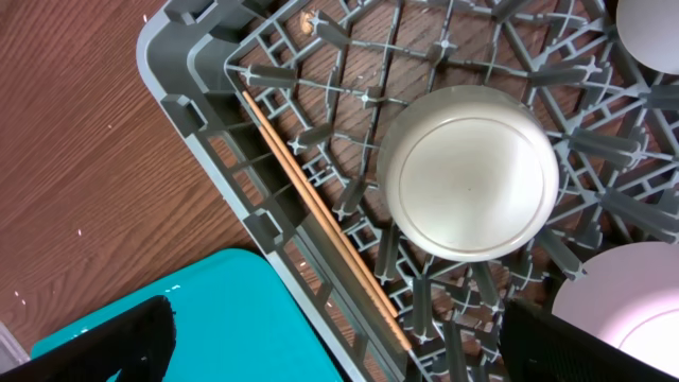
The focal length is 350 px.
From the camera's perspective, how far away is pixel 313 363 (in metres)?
0.38

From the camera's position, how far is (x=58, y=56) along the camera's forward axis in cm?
35.2

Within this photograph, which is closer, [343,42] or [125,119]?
[343,42]

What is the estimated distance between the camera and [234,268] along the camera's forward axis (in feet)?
1.21

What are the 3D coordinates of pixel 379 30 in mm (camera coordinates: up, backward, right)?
(128, -275, 35)

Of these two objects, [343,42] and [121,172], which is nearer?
[343,42]

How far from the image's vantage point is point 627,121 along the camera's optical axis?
0.24 metres

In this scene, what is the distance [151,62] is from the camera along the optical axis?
22.2 centimetres

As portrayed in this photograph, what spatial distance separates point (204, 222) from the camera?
0.36m

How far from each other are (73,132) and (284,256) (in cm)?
30.3

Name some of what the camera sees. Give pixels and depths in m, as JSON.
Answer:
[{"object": "white shallow dish", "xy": [626, 312], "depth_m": 0.203}]

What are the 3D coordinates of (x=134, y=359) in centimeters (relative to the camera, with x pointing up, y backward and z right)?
(-3.9, -7.8, -4.6)

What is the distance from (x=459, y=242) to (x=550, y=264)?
0.416 feet

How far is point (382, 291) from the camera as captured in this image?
31.5cm

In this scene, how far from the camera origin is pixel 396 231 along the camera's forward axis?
0.30m

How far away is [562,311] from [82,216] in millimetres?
490

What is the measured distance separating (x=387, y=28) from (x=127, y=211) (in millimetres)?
334

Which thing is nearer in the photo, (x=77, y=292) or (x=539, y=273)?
(x=539, y=273)
